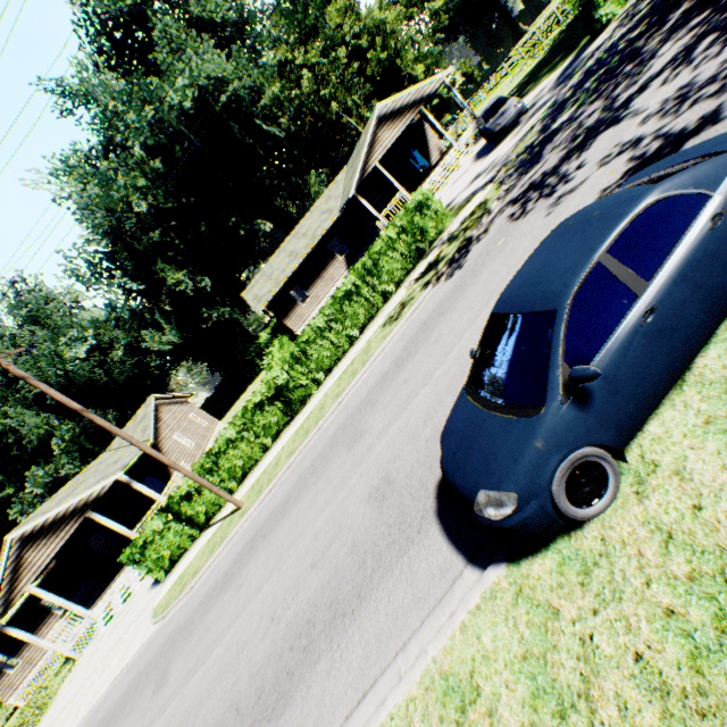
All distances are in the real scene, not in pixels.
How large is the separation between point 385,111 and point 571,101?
1457cm

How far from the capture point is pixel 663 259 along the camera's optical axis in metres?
3.39

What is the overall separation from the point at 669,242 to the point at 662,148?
5317mm

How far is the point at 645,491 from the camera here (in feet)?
10.9

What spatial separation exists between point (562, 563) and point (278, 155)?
49.7 m

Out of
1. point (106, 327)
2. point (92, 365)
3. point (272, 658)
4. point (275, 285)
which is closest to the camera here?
point (272, 658)

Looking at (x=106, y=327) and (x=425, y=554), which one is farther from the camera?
(x=106, y=327)

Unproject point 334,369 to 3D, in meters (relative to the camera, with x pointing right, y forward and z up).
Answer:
(-1.26, 15.79, -0.27)

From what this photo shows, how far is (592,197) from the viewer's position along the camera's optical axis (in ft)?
25.6

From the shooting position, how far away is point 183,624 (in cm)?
1082

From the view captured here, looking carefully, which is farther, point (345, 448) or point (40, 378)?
point (40, 378)

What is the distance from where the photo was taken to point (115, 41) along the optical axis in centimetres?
4109

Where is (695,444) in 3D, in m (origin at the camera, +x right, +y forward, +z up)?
(2.96, 3.24, -0.72)

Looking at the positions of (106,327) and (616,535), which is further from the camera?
(106,327)

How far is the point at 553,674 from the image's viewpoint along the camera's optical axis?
2.99 meters

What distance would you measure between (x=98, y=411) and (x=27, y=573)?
39.4 m

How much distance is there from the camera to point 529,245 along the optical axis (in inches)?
341

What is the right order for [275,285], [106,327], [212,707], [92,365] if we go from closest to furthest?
[212,707] < [275,285] < [92,365] < [106,327]

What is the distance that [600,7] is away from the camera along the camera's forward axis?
53.9ft

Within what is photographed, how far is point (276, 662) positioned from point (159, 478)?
22.2 meters

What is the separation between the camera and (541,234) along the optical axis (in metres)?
8.57

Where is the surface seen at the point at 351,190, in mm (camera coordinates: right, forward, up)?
(-795, 24234, 11549)

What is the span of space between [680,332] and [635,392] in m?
0.70
